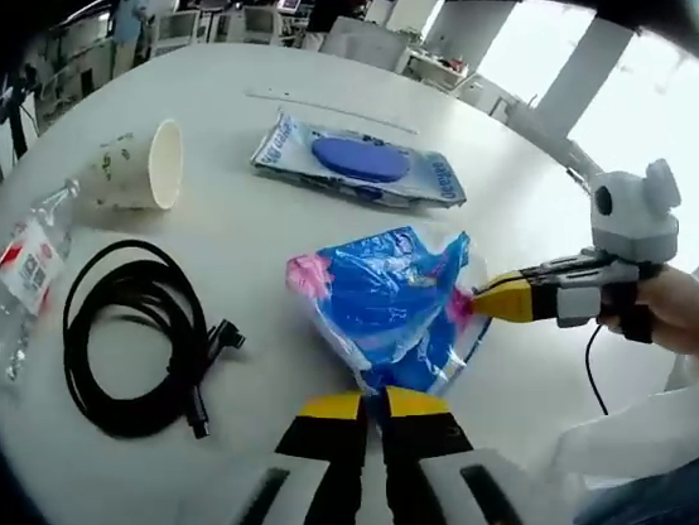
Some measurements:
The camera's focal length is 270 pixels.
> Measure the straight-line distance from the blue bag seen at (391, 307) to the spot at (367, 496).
around 10.9 cm
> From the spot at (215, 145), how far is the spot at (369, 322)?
around 24.9 cm
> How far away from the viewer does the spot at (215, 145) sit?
around 24.2 cm
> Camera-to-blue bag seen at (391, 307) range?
around 13.4 cm
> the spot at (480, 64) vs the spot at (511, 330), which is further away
the spot at (480, 64)
